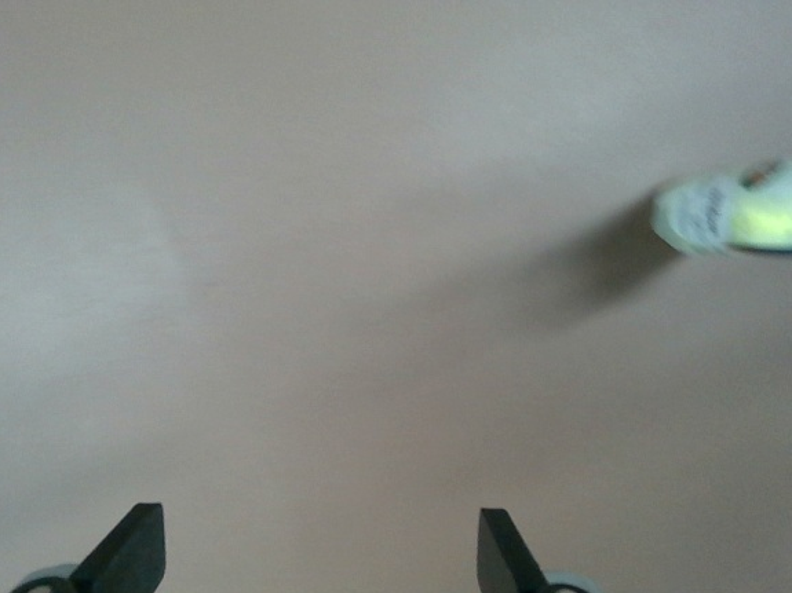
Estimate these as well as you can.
Prompt: In the left-right direction, how far is the spot at [767, 220] from the fingers (centimeters)? A rough figure will do.
Response: 33 cm to the right

Prompt: Along the approach axis only, how far from the fingertips to the can at [723, 215] (centimeters)? A rough figure will do.
Response: 28 cm

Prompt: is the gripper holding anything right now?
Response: no, there's nothing between its fingers.

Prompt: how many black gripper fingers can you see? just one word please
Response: two

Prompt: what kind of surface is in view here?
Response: a plain, smooth greyish surface

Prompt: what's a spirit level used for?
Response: it's used to check whether a surface is perfectly horizontal or vertical.

